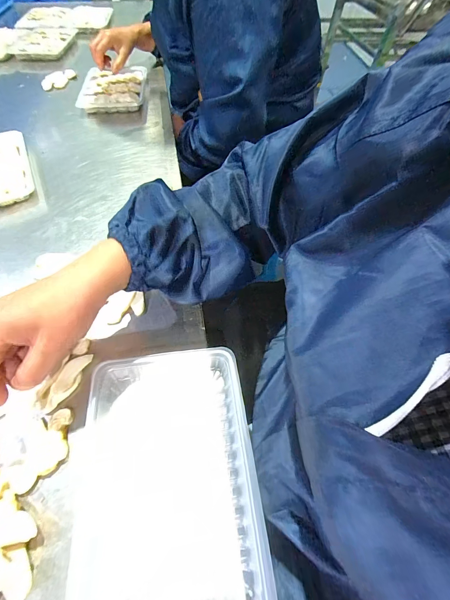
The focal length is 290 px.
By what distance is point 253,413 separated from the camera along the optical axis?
342 millimetres

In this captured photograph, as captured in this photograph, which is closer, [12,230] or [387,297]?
[387,297]

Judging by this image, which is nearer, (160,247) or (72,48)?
(160,247)

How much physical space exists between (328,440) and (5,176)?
0.562 metres

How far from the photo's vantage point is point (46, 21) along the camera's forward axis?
2.596 feet

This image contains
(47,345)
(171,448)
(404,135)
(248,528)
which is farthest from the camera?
(171,448)

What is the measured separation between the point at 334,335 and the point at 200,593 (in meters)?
0.234

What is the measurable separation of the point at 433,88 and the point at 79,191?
489mm

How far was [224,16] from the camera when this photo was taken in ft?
1.294

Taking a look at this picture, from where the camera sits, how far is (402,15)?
1.101 m

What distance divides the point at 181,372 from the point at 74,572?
0.556 feet

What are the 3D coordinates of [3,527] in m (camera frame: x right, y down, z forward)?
(-0.177, 0.177, 0.249)

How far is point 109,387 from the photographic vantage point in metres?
0.307

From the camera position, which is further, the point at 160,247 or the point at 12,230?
the point at 12,230

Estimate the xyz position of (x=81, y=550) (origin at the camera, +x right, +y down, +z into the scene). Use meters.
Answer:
(-0.118, 0.202, 0.261)

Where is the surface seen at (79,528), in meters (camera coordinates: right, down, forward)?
(-0.125, 0.190, 0.267)

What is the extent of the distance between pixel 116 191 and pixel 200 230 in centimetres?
28.4

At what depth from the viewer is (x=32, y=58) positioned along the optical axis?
70.0 cm

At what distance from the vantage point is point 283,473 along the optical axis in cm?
26.6

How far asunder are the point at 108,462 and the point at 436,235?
12.75 inches

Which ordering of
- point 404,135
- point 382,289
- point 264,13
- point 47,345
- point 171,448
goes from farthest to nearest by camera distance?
point 264,13 > point 171,448 > point 47,345 > point 382,289 > point 404,135

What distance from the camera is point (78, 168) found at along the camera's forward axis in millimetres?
497

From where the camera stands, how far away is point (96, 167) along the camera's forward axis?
1.636ft
